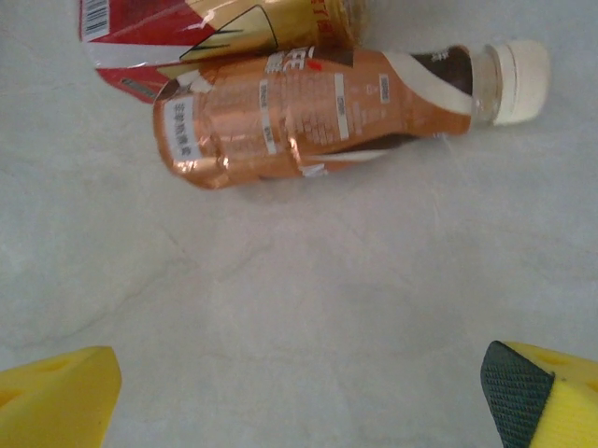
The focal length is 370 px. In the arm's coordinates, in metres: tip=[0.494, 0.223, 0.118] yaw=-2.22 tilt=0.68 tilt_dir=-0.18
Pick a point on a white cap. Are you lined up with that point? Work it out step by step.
White cap: at (521, 82)
Spot straight below the gripper: (367, 319)
Gap right in the picture ≈ 0.069 m
Gap up in the picture ≈ 0.095 m
Picture right, in the arm's axes = (cos(yaw), sin(yaw)) = (cos(-2.22), sin(-2.22)) = (-0.605, -0.797)
Picture up, in the arm's axes = (-sin(yaw), cos(yaw)) = (0.797, -0.605)
Move = gap right · picture right + gap up · picture up = 0.069 · (-0.605, -0.797) + 0.095 · (0.797, -0.605) = (0.034, -0.112) m
Target = tip + move = (0.494, 0.223) + (0.034, -0.112) = (0.528, 0.111) m
Length of the move = √(0.034² + (-0.112)²) = 0.117 m
Lined up (within 0.02 m)? 0.117 ≥ 0.02, so no
